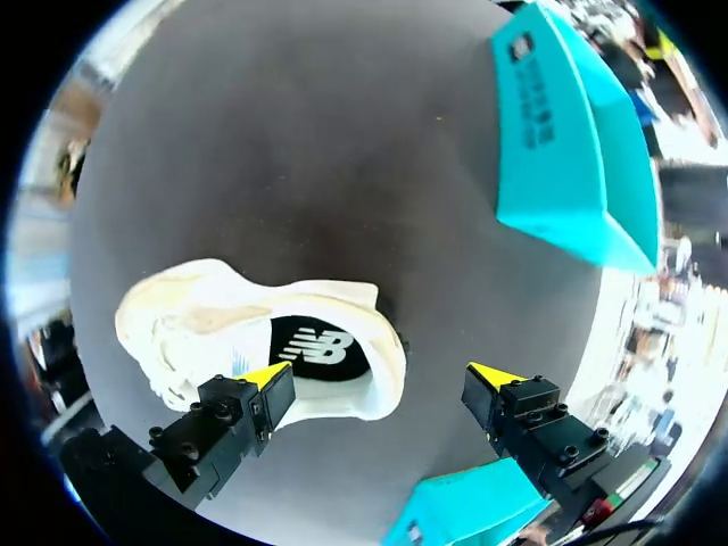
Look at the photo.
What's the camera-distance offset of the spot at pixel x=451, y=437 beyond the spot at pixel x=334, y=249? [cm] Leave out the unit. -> 6.7
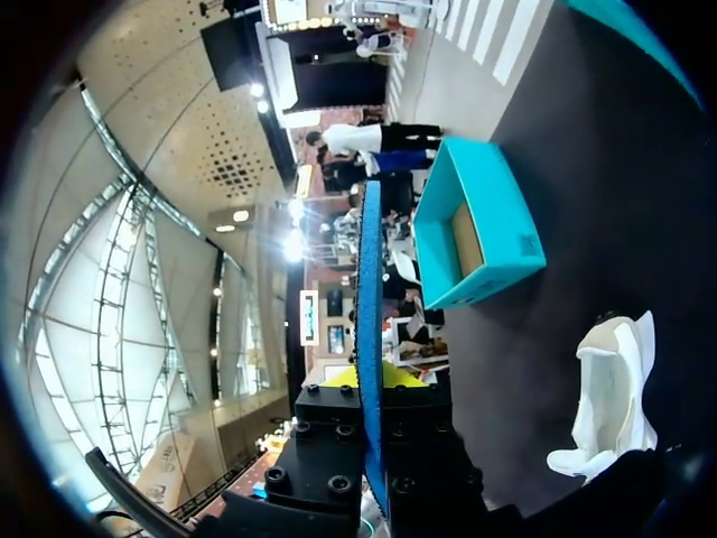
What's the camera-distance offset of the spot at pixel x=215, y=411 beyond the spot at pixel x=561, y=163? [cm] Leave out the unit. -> 389.9
